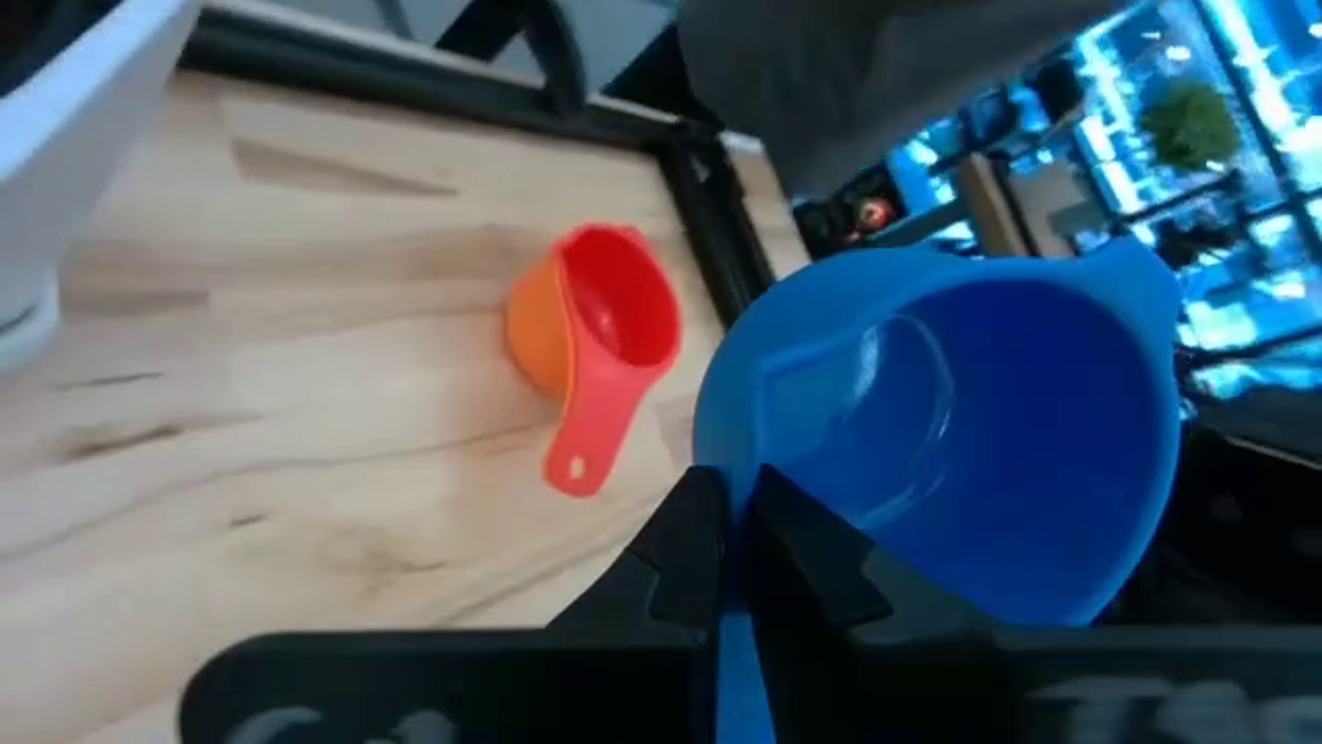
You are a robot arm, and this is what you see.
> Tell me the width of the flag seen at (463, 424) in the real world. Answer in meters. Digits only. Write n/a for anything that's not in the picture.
n/a
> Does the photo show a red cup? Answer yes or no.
yes
